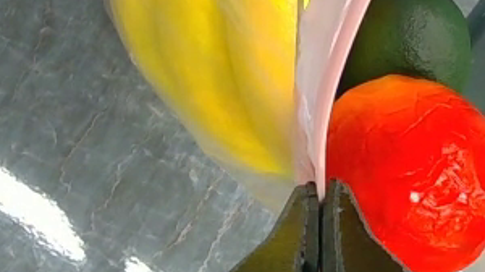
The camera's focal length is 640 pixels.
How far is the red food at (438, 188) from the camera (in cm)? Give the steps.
Physical size: about 7.1 cm
Opposite edges: (359, 86), (483, 246)
Size in pixels = sqrt((483 - 359)^2 + (246 - 86)^2) = 202 px
Distance from the camera = focal length * physical size / size in pixels = 640 * 7.1 / 202 = 22.5 cm
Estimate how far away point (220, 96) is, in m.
0.244
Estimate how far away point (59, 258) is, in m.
0.409
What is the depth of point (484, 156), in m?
0.218
